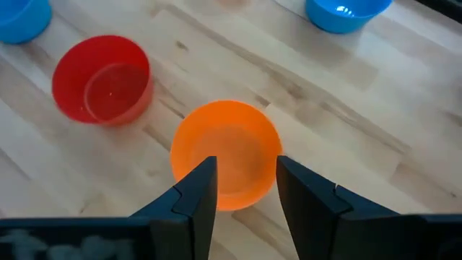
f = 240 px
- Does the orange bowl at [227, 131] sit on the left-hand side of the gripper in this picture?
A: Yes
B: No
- A: Yes
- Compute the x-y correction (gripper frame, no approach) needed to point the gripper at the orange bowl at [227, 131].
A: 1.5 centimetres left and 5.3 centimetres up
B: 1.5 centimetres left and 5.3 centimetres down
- B: 1.5 centimetres left and 5.3 centimetres down
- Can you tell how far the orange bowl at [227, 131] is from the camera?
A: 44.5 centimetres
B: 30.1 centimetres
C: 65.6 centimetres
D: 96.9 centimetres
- B: 30.1 centimetres
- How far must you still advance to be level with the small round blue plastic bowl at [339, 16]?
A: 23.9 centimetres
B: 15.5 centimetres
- A: 23.9 centimetres
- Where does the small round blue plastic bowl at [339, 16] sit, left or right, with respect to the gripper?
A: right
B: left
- A: right
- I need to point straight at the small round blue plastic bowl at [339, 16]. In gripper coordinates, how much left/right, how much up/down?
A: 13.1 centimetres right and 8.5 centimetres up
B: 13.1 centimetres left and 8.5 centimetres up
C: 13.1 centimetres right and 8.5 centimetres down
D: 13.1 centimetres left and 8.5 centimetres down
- A: 13.1 centimetres right and 8.5 centimetres up
